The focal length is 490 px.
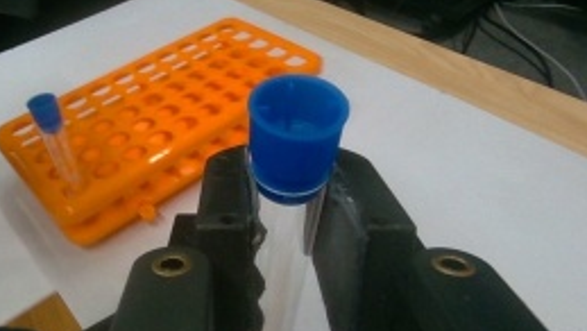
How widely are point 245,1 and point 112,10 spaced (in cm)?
17.1

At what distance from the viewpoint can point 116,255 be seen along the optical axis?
32.3 centimetres

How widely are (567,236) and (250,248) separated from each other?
315mm

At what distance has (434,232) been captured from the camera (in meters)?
0.34

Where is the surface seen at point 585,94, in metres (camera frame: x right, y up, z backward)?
(0.837, 0.207, -1.527)

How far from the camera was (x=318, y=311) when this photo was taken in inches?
11.55

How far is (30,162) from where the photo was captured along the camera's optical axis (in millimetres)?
319

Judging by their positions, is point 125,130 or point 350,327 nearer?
point 350,327

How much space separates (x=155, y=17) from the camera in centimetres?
57.6

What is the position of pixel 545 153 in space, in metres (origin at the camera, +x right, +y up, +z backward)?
(0.186, 0.009, -0.391)

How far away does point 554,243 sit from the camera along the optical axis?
33.0cm

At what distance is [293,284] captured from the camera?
0.09m

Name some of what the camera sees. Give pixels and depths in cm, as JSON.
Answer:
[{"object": "blue cap", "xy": [295, 146], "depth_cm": 6.7}, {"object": "orange rack", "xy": [152, 119], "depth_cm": 35.4}, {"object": "blue-capped tube", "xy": [53, 134], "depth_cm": 26.7}]

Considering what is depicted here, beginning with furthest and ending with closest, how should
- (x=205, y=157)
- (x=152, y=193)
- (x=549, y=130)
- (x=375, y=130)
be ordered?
1. (x=549, y=130)
2. (x=375, y=130)
3. (x=205, y=157)
4. (x=152, y=193)

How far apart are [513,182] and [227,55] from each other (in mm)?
240

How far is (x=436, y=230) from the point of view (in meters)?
0.34

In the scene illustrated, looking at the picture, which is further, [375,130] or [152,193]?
[375,130]

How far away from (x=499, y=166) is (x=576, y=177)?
0.05m
